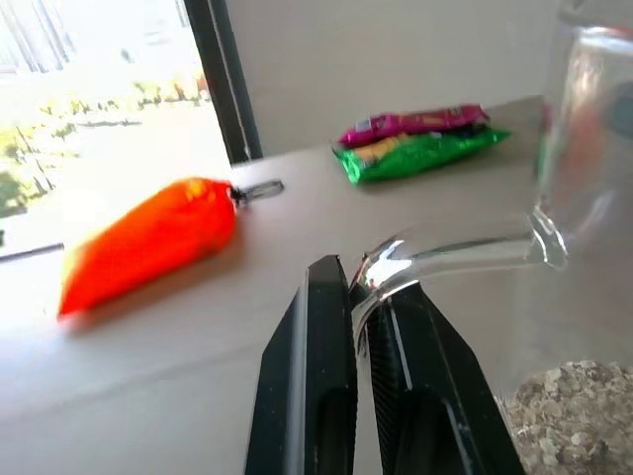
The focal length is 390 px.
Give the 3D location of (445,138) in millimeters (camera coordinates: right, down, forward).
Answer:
(143, -115, 432)

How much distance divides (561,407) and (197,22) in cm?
84.7

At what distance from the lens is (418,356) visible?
6.3cm

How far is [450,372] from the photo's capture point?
2.43 inches

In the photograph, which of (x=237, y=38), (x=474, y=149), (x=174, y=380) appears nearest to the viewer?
(x=174, y=380)

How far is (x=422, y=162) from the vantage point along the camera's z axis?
40.9 cm

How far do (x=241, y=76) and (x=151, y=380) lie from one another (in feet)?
2.215

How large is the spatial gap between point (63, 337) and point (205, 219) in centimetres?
13.8

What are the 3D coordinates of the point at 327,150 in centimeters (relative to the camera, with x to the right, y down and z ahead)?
(1.4, -11.5, 50.0)

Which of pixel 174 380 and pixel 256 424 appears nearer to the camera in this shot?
pixel 256 424

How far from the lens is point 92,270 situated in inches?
11.58

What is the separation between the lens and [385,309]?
0.238 ft

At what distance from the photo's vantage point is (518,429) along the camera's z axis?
0.498 ft

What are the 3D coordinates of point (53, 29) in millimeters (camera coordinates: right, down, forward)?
(-598, -482, 871)

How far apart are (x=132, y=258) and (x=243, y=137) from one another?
58.4 cm

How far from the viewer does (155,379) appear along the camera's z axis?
21.9cm

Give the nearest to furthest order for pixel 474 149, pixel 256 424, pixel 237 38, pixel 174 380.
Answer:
pixel 256 424 < pixel 174 380 < pixel 474 149 < pixel 237 38

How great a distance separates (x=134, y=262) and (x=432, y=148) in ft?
1.024

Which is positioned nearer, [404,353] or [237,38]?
[404,353]

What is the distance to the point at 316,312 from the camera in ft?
0.226

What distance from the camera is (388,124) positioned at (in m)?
0.461

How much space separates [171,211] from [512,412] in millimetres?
291

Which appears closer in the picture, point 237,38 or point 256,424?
point 256,424
